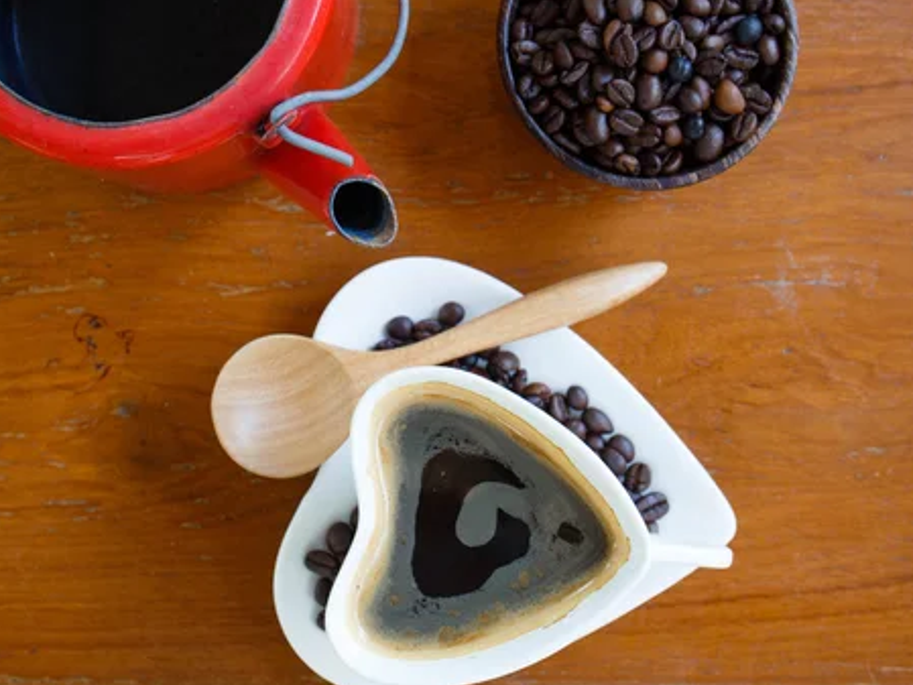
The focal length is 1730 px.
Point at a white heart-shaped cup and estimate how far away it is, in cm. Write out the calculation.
Location: (531, 616)
Edge pixels: (356, 539), (731, 555)
Size in pixels = sqrt((731 - 356)^2 + (555 - 539)^2) = 375 px
Physical size: about 11.3 cm
Depth = focal length * physical size / size in pixels = 1730 * 11.3 / 375 = 52.1 cm
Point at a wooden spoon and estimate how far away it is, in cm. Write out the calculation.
Location: (330, 381)
Edge pixels: (216, 429), (663, 267)
Size in pixels = sqrt((663 - 216)^2 + (429 - 267)^2) = 475 px
Physical size: about 15.3 cm
Depth = focal length * physical size / size in pixels = 1730 * 15.3 / 475 = 55.7 cm
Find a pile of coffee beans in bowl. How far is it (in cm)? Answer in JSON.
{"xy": [647, 39], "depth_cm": 54.8}
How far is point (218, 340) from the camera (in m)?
0.59
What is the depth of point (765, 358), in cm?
59.9
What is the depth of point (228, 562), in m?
0.59
